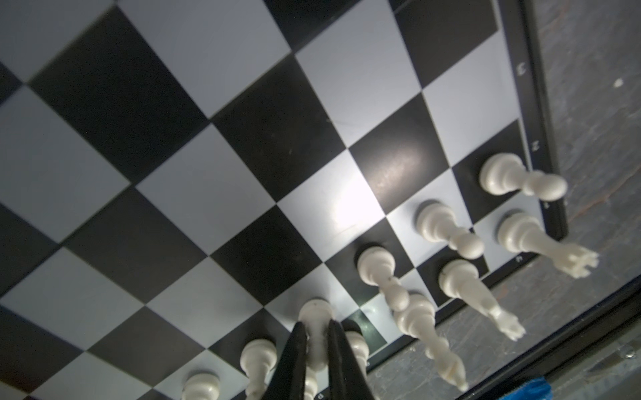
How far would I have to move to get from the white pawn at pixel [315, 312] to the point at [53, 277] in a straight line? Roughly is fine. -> 9 centimetres
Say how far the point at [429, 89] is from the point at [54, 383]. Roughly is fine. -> Straight line: 18 centimetres.
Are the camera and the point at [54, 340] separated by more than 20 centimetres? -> No.
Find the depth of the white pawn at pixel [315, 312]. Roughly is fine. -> About 10 centimetres.
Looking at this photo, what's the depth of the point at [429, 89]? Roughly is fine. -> About 8 centimetres.
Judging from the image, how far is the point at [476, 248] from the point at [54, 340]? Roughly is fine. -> Roughly 16 centimetres.
